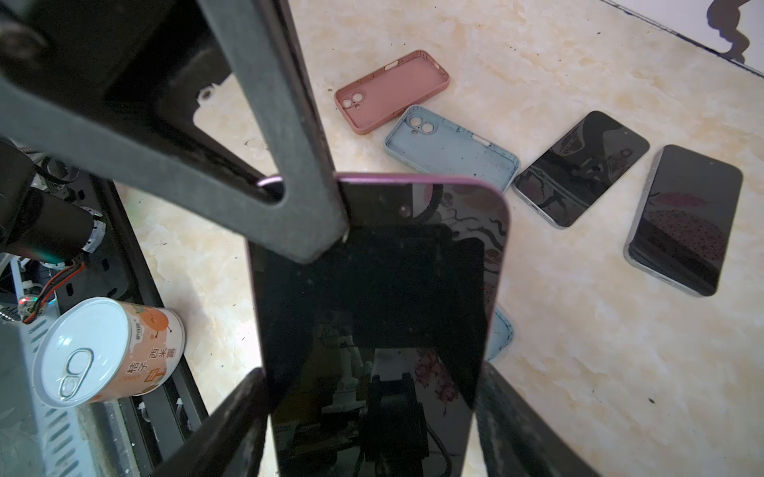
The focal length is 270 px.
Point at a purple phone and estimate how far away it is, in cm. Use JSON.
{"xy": [375, 318], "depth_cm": 8.1}
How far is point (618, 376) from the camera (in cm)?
22.5
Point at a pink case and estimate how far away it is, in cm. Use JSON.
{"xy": [378, 96], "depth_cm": 36.2}
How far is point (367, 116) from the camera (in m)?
0.351
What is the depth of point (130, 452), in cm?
23.1
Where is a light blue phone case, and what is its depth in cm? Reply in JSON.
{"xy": [425, 141], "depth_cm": 32.9}
